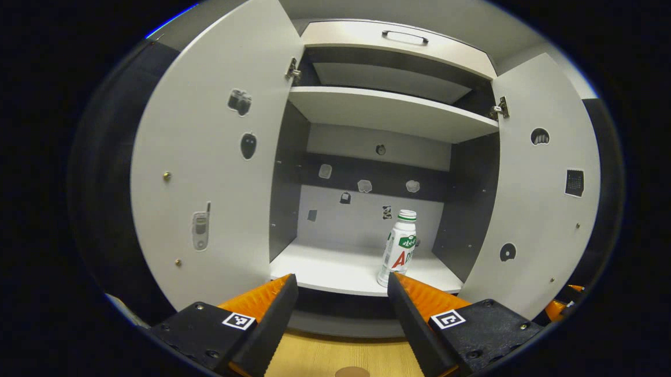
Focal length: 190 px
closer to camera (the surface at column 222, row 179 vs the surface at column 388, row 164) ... The surface at column 222, row 179.
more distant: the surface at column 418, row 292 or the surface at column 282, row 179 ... The surface at column 282, row 179.
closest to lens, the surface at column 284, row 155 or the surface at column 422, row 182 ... The surface at column 284, row 155.
